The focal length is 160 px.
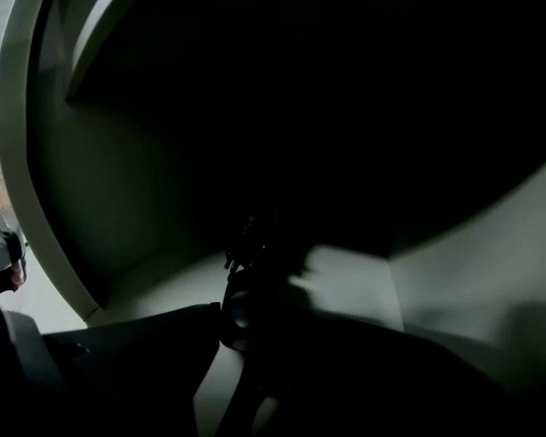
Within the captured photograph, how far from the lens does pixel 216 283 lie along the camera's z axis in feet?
0.48

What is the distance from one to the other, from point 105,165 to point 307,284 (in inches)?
9.19

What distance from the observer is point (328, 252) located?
207mm

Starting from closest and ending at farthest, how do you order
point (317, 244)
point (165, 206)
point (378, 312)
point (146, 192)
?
point (378, 312) → point (146, 192) → point (165, 206) → point (317, 244)

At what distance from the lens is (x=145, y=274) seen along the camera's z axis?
13.9 centimetres

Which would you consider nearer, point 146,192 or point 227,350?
point 227,350

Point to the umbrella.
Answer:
[246,292]

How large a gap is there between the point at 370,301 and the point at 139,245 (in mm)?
260

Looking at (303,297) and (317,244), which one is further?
(317,244)

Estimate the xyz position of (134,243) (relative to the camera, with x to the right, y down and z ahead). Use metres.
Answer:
(-0.160, 0.028, 0.146)

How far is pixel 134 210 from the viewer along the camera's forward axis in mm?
141

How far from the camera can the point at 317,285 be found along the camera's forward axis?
155 millimetres

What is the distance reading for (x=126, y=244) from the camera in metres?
0.14

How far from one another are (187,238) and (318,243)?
0.609ft

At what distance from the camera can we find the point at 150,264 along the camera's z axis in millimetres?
155

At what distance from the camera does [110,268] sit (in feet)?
0.40

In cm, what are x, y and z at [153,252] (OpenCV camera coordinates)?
(-15.2, 4.3, 17.2)

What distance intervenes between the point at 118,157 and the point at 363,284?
286mm
